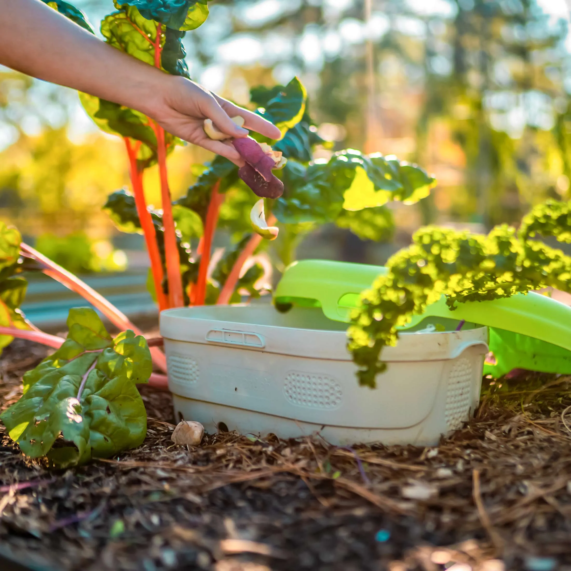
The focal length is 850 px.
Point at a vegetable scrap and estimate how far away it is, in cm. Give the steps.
Pixel: (262, 222)
Endpoints: (253, 205), (270, 239)
Size in the image = √((270 - 253)² + (239 - 205)²) = 38 px
Actual size ≈ 4.9 cm
Depth = focal length × actual size / size in the image = 850 × 4.9 / 38 = 109.6 cm
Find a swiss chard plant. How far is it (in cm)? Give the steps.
Pixel: (294, 205)
Endpoints: (123, 230), (418, 167)
Size in the image = √((418 - 123)² + (230 - 167)²) = 302 px
Actual size ≈ 49.1 cm
Depth = focal length × actual size / size in the image = 850 × 49.1 / 302 = 138.2 cm
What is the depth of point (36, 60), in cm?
108.1
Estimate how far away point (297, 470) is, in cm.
99.2
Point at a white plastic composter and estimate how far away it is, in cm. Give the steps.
Pixel: (318, 376)
Endpoints: (167, 360), (478, 392)
Size in the image = √((478 - 167)² + (392 - 360)²) = 313 px
Actual size ≈ 39.1 cm
Depth = focal length × actual size / size in the image = 850 × 39.1 / 313 = 106.2 cm
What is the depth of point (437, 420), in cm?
105.0
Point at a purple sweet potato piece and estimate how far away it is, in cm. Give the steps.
Pixel: (260, 183)
Endpoints: (238, 169), (281, 194)
Size in the image = √((281 - 238)² + (194 - 169)²) = 50 px
Actual size ≈ 6.4 cm
Depth = focal length × actual size / size in the image = 850 × 6.4 / 50 = 108.8 cm
